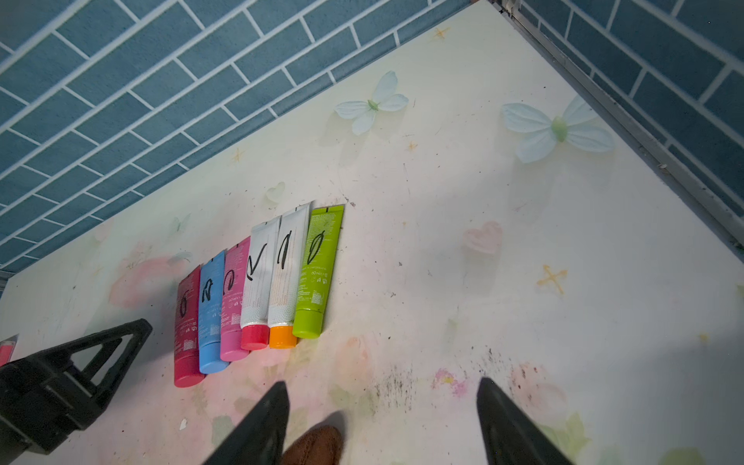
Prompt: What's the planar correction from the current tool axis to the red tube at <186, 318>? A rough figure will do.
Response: 25 centimeters to the left; 15 centimeters down

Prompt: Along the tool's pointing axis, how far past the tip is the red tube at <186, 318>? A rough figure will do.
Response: 20 centimeters

